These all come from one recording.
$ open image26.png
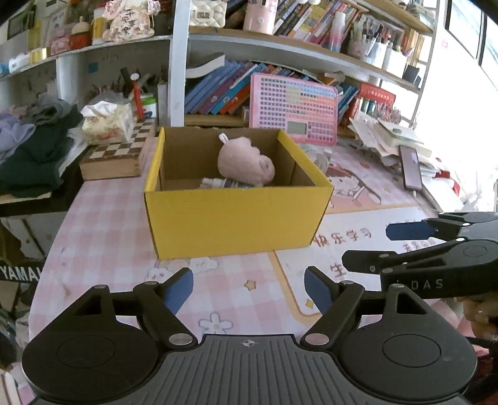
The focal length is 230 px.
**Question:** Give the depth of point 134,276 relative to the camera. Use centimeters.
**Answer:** Roughly 28.2 cm.

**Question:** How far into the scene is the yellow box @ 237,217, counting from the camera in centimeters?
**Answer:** Roughly 28.9 cm.

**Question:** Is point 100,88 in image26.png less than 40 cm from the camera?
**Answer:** Nope.

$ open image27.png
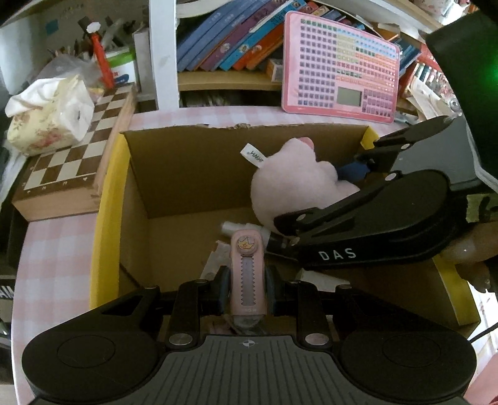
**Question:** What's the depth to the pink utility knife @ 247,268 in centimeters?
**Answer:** Roughly 13.4 cm.

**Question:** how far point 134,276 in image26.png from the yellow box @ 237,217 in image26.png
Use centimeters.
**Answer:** Roughly 16.3 cm.

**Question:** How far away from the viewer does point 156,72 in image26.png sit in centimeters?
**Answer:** Roughly 72.3 cm.

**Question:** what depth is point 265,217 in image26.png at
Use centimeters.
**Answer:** Roughly 30.0 cm.

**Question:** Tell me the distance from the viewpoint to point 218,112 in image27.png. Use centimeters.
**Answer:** Roughly 39.4 cm.

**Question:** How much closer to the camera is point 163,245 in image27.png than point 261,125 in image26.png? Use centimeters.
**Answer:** 44.1 cm.

